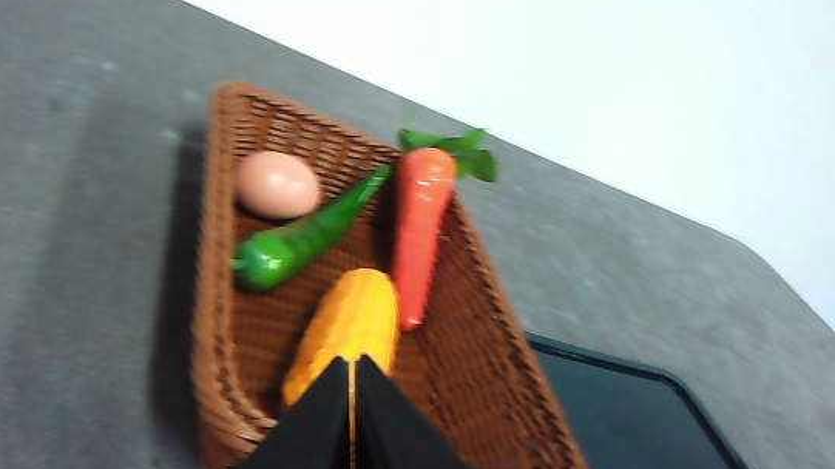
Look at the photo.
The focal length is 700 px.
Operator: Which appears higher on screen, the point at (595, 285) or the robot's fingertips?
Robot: The point at (595, 285).
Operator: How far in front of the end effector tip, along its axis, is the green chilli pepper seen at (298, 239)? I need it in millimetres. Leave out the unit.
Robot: 273
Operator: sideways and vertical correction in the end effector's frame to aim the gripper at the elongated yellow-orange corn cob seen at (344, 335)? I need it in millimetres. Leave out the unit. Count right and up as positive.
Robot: (-5, -106)
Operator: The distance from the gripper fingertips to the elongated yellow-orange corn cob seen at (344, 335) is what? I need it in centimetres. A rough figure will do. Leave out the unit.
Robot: 22
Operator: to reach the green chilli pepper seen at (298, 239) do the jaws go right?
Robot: No.
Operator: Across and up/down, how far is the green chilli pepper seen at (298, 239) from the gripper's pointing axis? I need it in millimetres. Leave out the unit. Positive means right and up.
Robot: (-33, -91)
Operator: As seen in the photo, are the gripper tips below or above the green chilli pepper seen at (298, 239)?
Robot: Below.
